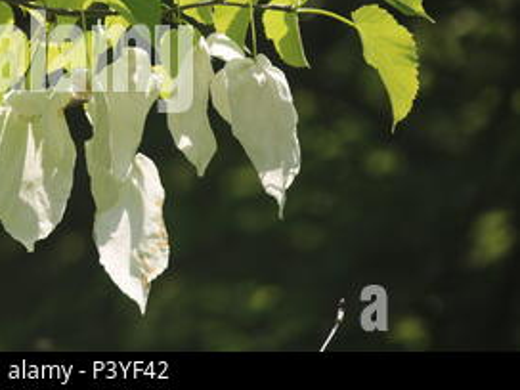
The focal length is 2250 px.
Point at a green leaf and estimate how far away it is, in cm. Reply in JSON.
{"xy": [390, 56], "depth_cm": 174.1}
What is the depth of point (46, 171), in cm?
159.2
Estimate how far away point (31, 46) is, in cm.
169.8
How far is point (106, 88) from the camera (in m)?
1.62
